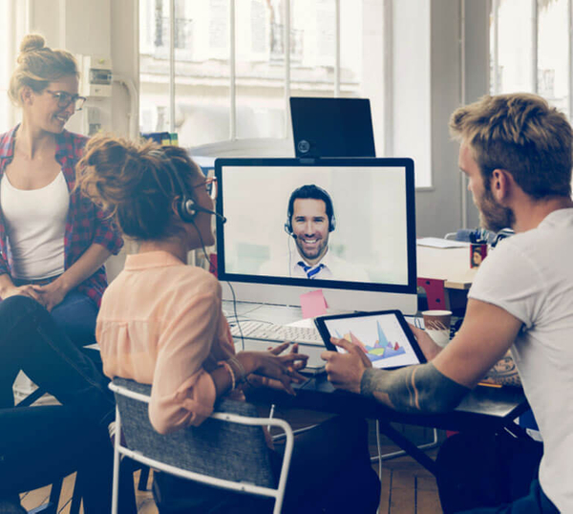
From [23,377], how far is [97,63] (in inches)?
55.2

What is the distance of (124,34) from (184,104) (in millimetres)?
532

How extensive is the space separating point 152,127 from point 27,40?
0.98 m

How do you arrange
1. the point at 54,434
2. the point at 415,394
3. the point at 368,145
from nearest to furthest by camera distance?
1. the point at 415,394
2. the point at 54,434
3. the point at 368,145

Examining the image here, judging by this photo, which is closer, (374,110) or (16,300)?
(16,300)

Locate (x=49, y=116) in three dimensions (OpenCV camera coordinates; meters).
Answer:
(-0.85, -0.50, 2.43)

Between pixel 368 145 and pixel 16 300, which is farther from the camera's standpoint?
pixel 368 145

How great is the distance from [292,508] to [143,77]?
99.5 inches

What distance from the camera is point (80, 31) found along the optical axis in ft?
9.48

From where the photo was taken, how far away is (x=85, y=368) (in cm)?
181

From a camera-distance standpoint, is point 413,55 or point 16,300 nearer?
point 16,300

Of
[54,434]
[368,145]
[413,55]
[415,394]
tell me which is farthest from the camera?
[413,55]

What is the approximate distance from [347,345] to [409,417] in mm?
215

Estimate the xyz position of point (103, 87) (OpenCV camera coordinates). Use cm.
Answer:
(-79, -73, 293)

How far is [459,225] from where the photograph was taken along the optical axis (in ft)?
17.4

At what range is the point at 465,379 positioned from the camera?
1180mm

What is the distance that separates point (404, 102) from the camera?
5.09m

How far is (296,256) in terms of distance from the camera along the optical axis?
1873 millimetres

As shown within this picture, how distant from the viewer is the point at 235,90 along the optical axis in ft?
12.3

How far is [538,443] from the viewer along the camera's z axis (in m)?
1.46

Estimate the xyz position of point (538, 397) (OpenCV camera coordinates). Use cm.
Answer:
(43, 24, 116)

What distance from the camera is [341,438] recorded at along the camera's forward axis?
4.67ft

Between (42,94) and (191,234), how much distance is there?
1.30m
